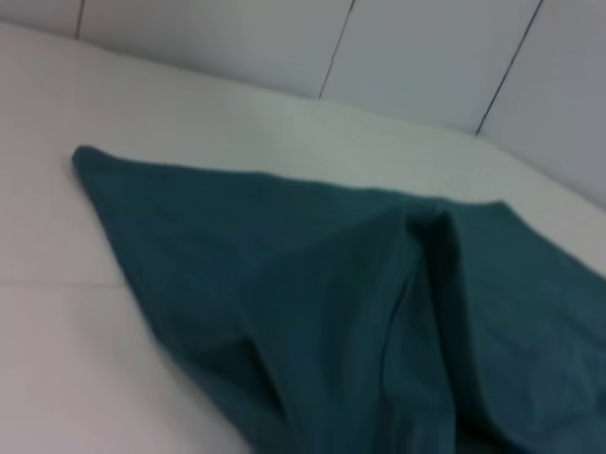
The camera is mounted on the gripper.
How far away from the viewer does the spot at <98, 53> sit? approximately 789 millimetres
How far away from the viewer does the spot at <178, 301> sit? approximately 340 millimetres
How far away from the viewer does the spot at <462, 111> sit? approximately 1134 millimetres
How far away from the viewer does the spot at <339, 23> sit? approximately 943 millimetres
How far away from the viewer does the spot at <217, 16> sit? approximately 866 millimetres
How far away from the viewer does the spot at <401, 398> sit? approximately 317 millimetres
